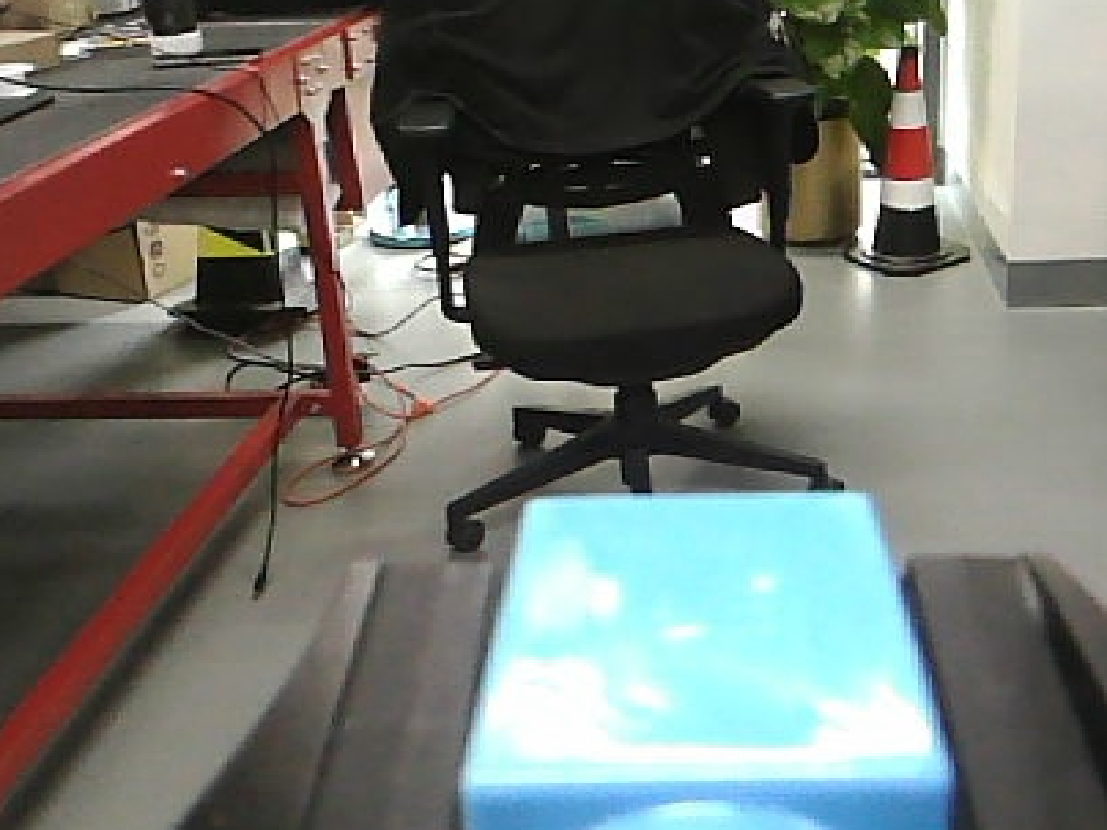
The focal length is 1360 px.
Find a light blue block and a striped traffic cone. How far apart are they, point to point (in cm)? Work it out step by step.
Light blue block: pixel (711, 771), depth ≈ 7.7 cm
Striped traffic cone: pixel (905, 236), depth ≈ 317.6 cm
Gap in the image plane ≈ 52.3 cm
Depth gap = 317.6 - 7.7 = 309.9 cm
Straight-line distance = √(gap in the image plane² + depth gap²) = √(52.3² + 309.9²) = 314.3 cm
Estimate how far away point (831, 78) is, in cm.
314.7
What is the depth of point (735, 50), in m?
2.17
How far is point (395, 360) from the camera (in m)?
2.86
